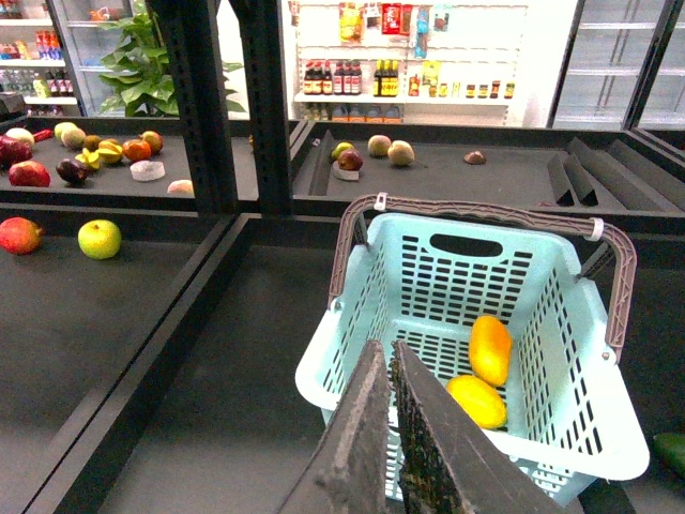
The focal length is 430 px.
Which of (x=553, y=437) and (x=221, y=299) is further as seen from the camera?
(x=221, y=299)

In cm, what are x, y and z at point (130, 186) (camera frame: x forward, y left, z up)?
(127.9, 63.8, 22.9)

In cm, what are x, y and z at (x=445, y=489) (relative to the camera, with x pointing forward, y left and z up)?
(6.1, -1.5, -3.3)

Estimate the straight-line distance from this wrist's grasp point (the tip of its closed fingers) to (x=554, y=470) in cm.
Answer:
33.5

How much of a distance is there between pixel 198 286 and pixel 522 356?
1.755ft

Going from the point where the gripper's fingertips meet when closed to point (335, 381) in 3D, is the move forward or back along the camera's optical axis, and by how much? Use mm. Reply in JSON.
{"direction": "forward", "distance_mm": 354}

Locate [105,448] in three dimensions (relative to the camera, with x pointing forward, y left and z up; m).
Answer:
(0.482, 0.269, -0.211)

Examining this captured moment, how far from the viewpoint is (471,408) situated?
0.539m

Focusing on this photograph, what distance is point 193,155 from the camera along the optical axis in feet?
2.929

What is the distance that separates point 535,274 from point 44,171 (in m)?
1.342

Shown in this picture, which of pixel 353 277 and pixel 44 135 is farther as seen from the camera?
pixel 44 135

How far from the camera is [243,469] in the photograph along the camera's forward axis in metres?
0.506

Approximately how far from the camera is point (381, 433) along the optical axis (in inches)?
2.61

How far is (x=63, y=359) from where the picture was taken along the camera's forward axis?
66.2 cm

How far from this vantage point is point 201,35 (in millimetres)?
791

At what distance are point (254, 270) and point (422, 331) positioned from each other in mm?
373

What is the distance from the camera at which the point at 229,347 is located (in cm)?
68.6

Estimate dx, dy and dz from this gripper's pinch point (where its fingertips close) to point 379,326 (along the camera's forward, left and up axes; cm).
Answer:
(55.6, -4.7, -7.9)

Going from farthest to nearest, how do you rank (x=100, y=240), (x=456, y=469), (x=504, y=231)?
(x=100, y=240)
(x=504, y=231)
(x=456, y=469)

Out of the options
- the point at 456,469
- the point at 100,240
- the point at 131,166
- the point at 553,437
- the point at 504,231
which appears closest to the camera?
the point at 456,469

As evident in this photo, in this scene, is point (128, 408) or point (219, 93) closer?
point (128, 408)

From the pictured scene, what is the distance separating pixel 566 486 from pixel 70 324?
767mm

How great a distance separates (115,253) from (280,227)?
0.368m

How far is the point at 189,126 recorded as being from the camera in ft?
2.818

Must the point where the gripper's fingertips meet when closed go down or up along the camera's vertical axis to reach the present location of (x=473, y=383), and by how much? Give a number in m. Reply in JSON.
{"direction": "down", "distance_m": 0.141}

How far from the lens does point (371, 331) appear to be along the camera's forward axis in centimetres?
60.8

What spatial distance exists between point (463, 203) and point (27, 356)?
695mm
